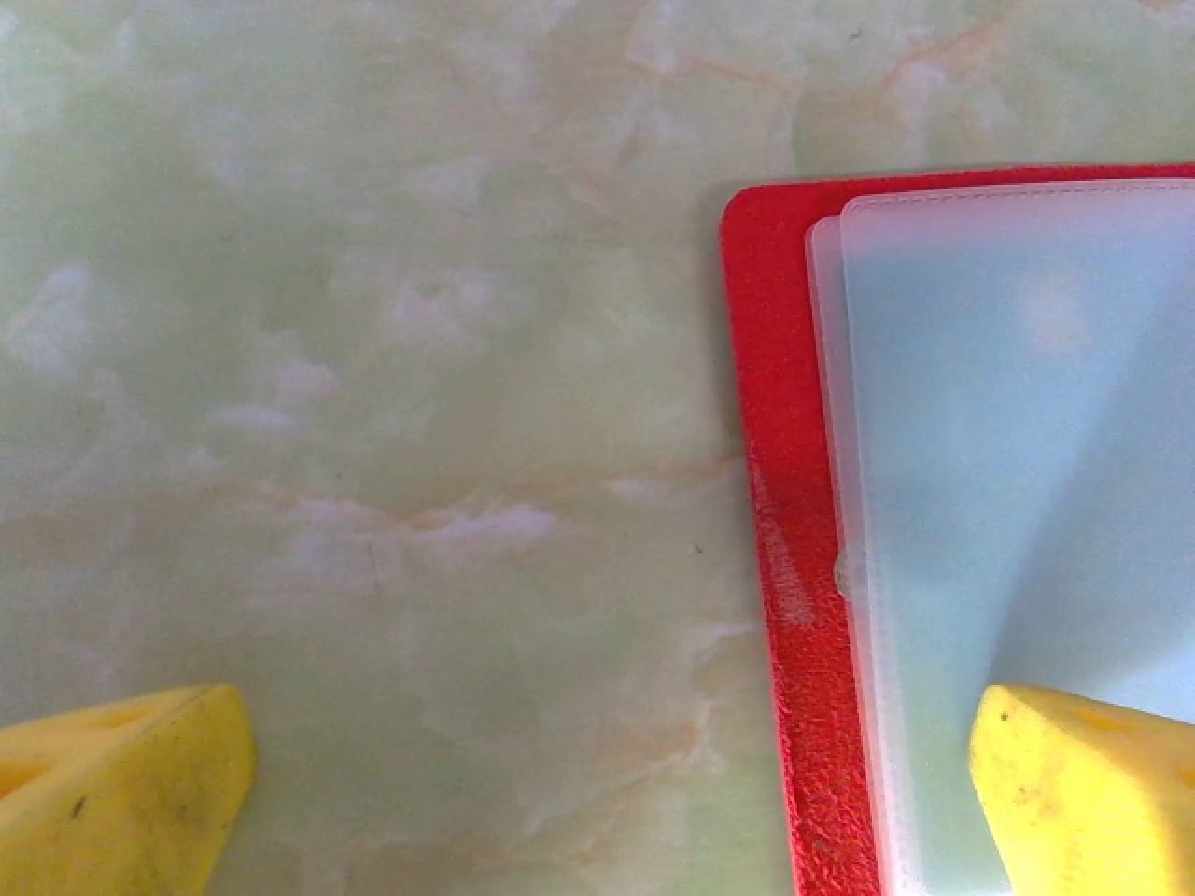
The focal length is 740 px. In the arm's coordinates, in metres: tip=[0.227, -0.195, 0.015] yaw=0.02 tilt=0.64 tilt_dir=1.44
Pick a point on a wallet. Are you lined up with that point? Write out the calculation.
Wallet: at (964, 344)
Spot straight below the gripper: (602, 671)
Gap right in the picture ~ 0.049 m
Gap up in the picture ~ 0.045 m
Picture right, in the arm's axes = (cos(yaw), sin(yaw)) = (cos(0.02), sin(0.02)) = (1.000, 0.020)
Picture up, in the arm's axes = (-sin(yaw), cos(yaw)) = (-0.020, 1.000)
Move = gap right * picture right + gap up * picture up = 0.049 * (1.000, 0.020) + 0.045 * (-0.020, 1.000) = (0.048, 0.046) m
Goal = tip + move = (0.227, -0.195) + (0.048, 0.046) = (0.275, -0.149) m
Length of the move = sqrt(0.048**2 + 0.046**2) = 0.066 m
Lined up (within 0.02 m)? 0.066 >= 0.02, so no
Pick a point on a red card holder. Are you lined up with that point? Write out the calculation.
Red card holder: at (770, 219)
Spot straight below the gripper: (602, 671)
Gap right in the picture ~ 0.023 m
Gap up in the picture ~ 0.064 m
Picture right, in the arm's axes = (cos(yaw), sin(yaw)) = (cos(0.02), sin(0.02)) = (1.000, 0.020)
Picture up, in the arm's axes = (-sin(yaw), cos(yaw)) = (-0.020, 1.000)
Move = gap right * picture right + gap up * picture up = 0.023 * (1.000, 0.020) + 0.064 * (-0.020, 1.000) = (0.022, 0.064) m
Goal = tip + move = (0.227, -0.195) + (0.022, 0.064) = (0.249, -0.131) m
Length of the move = sqrt(0.022**2 + 0.064**2) = 0.068 m
Lined up (within 0.02 m)? 0.068 >= 0.02, so no
